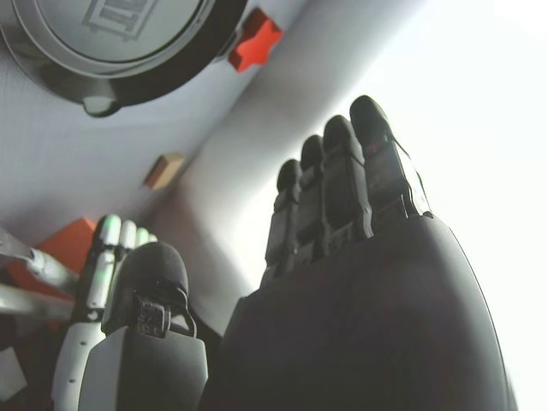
1. Which is farther from the spot the photo was taken from, the spot at pixel (497, 163) or the spot at pixel (55, 108)?
The spot at pixel (497, 163)
2. Depth of the spot at pixel (461, 68) from the viewer? A rough figure will do.
~31 centimetres
3. What distance is there between the spot at pixel (503, 202) and the spot at pixel (497, 163)? A rough figure will do.
~5 centimetres
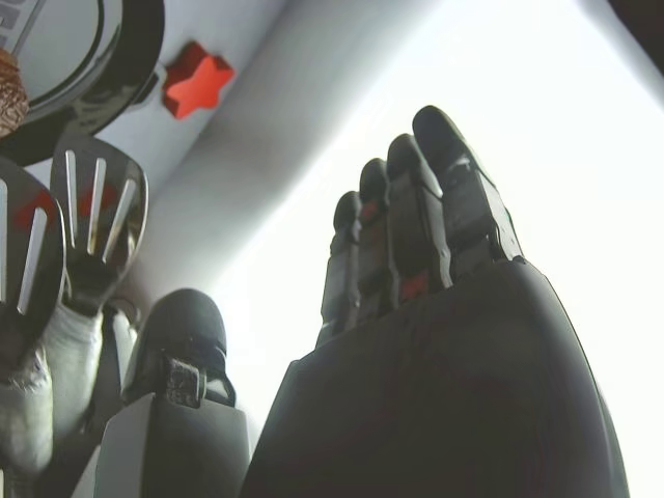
4. Which is farther from the spot the photo was taken from, the spot at pixel (566, 118) or the spot at pixel (196, 233)?
The spot at pixel (196, 233)
5. Depth of the spot at pixel (568, 60) from the viewer? A rough figure will do.
~28 centimetres
6. What distance is there between the spot at pixel (515, 153) and the spot at pixel (566, 118)? A rough figure will do.
~5 centimetres
